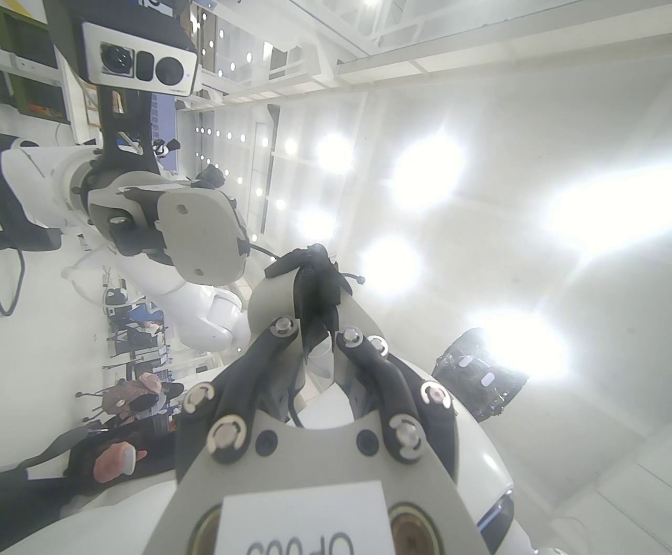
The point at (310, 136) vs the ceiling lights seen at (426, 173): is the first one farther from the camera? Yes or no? yes
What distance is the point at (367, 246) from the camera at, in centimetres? I'd estimate 478.5 centimetres.
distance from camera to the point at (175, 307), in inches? Roughly 15.7 inches from the viewpoint.
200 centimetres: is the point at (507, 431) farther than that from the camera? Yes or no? yes
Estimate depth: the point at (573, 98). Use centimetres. I'd estimate 294.4 centimetres.
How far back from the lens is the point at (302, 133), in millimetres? That's 5357 millimetres.
